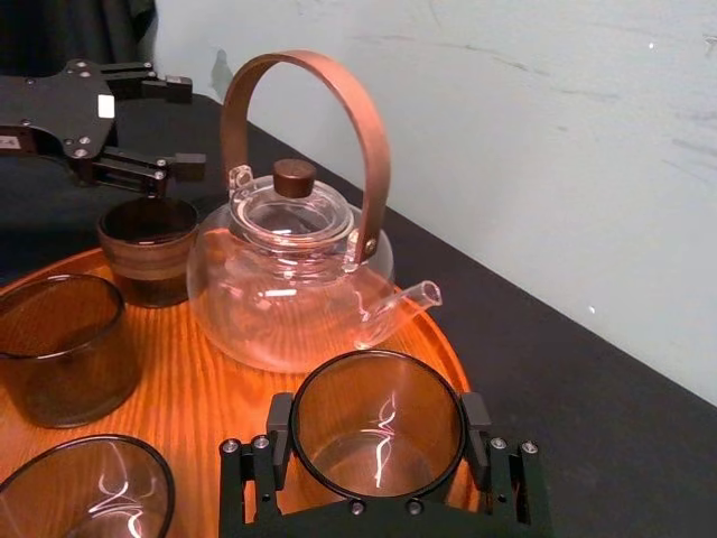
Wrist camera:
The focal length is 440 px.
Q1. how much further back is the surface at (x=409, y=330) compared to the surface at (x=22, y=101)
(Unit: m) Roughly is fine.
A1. 0.09m

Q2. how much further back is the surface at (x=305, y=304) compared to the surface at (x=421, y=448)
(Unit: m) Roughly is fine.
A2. 0.07m

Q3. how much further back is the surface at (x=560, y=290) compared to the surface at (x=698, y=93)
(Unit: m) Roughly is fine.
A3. 0.11m

